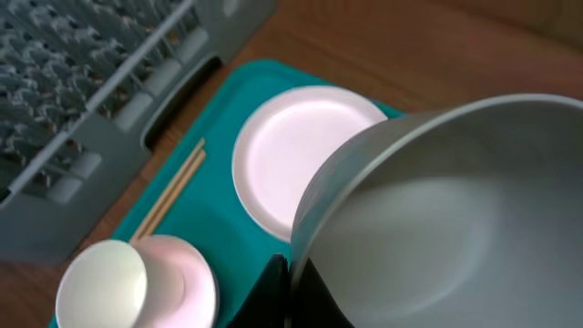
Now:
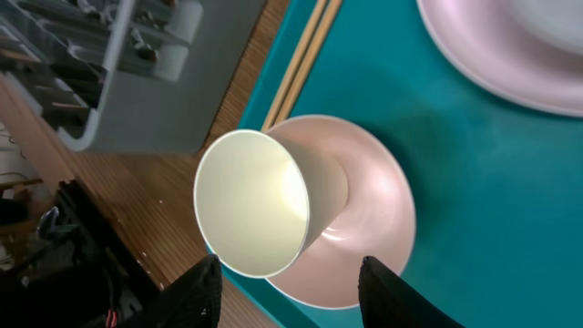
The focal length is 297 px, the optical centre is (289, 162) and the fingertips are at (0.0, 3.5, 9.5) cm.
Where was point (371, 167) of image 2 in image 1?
[202, 277]
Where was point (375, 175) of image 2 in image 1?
[204, 284]
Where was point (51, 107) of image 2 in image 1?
out of view
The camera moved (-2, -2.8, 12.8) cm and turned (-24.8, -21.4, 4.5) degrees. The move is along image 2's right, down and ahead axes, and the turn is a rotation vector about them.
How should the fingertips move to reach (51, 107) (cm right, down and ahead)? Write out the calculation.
Same point in image 1: out of view, so can't triangulate
Depth ≈ 23.4 cm
Right of the camera ≈ -19.0 cm
Down from the camera ≈ -4.4 cm
From the fingertips = (right, down, depth) − fingertips = (-19.0, -4.4, 23.4) − (0.0, 3.5, 9.5) = (-19.0, -7.9, 13.9) cm
If I closed now, would that point be between the fingertips? no
